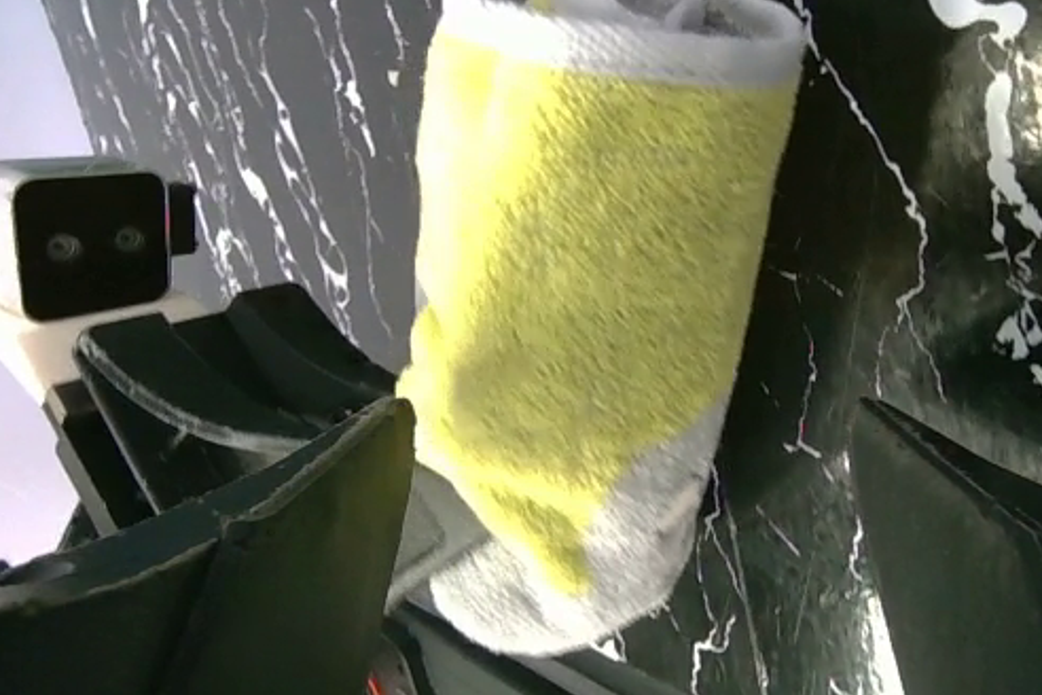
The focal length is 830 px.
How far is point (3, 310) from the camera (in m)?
0.222
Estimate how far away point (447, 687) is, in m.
0.391
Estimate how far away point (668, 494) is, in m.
0.162
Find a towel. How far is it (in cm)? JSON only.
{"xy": [611, 83], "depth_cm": 12.8}
